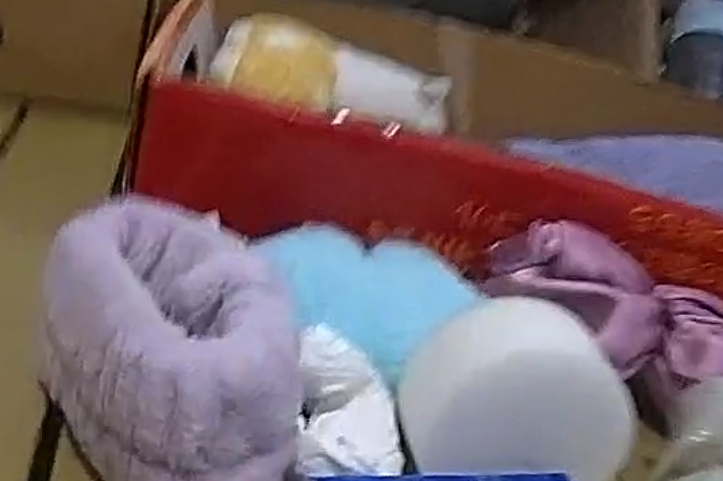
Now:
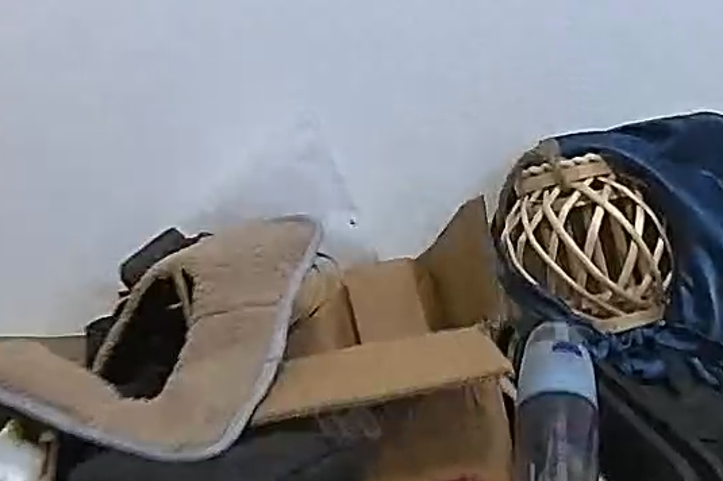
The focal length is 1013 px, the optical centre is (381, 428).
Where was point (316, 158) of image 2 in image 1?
out of view
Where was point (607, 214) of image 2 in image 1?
out of view
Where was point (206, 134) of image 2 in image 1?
out of view
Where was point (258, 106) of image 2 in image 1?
out of view
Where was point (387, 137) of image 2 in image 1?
out of view
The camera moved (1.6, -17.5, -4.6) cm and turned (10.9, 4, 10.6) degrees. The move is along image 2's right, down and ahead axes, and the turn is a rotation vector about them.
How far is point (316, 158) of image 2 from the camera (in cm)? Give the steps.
Match in image 1: out of view, so can't triangulate
Depth by eye ~ 104.5 cm
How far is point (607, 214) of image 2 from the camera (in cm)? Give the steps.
Match in image 1: out of view, so can't triangulate
Depth by eye ~ 104.3 cm
